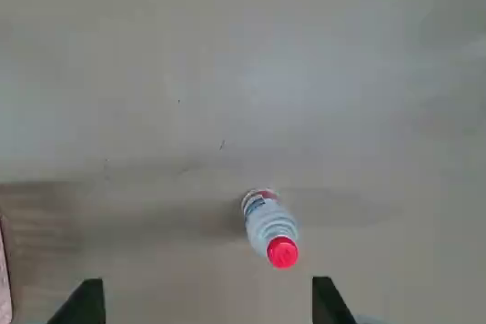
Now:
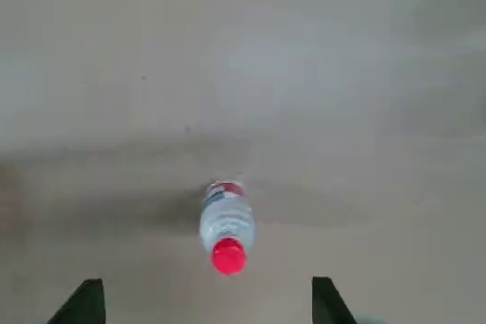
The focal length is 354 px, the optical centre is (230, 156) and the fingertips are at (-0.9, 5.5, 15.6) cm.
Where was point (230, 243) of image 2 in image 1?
[282, 240]
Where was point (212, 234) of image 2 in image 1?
[263, 234]
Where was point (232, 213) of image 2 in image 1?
[277, 215]
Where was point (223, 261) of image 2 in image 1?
[278, 257]
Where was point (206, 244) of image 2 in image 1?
[257, 245]
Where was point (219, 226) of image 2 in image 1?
[268, 226]
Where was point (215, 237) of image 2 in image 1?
[267, 237]
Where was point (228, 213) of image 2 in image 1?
[274, 215]
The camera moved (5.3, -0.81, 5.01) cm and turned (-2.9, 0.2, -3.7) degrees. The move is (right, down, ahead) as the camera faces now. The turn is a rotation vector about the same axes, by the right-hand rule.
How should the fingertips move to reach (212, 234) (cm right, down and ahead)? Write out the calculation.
Same point in image 1: (263, 234)
Lens distortion: small
Without the rotation = (263, 234) rotated by (2.9, -0.2, 3.7) degrees = (257, 217)
Shift in x = 257 - 212 = 45 px
Pixels from centre = 257 - 230 = 27 px
Depth = (focal length * move right - pixels from centre * move ahead) / shift = (354 * 5.3 - 27 * 5.01) / 45 = (1876.2 - 135.27) / 45 = 1740.93 / 45 = 38.7 cm
Right of the camera = (x - centre x) * depth / focal length = (212 - 230) * 38.7 / 354 = -2.0 cm
Down from the camera = (y - centre y) * depth / focal length = (234 - 156) * 38.7 / 354 = 8.5 cm
From the fingertips = (right, down, depth) - fingertips = (-2.0, 8.5, 38.7) - (-0.9, 5.5, 15.6) = (-1.1, 3.0, 23.1) cm
Between the fingers? no
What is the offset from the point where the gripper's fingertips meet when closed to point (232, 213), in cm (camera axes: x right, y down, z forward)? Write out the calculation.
Same point in image 1: (277, 215)
Lens distortion: small
Without the rotation = (277, 215) rotated by (2.9, -0.2, 3.7) degrees = (272, 200)
Shift in x = 272 - 232 = 40 px
Pixels from centre = 272 - 230 = 42 px
Depth = (focal length * move right - pixels from centre * move ahead) / shift = (354 * 5.3 - 42 * 5.01) / 40 = (1876.2 - 210.42) / 40 = 1665.78 / 40 = 41.6 cm
Right of the camera = (x - centre x) * depth / focal length = (232 - 230) * 41.6 / 354 = 0.2 cm
Down from the camera = (y - centre y) * depth / focal length = (213 - 156) * 41.6 / 354 = 6.7 cm
From the fingertips = (right, down, depth) - fingertips = (0.2, 6.7, 41.6) - (-0.9, 5.5, 15.6) = (1.1, 1.2, 26.0) cm
Between the fingers? no
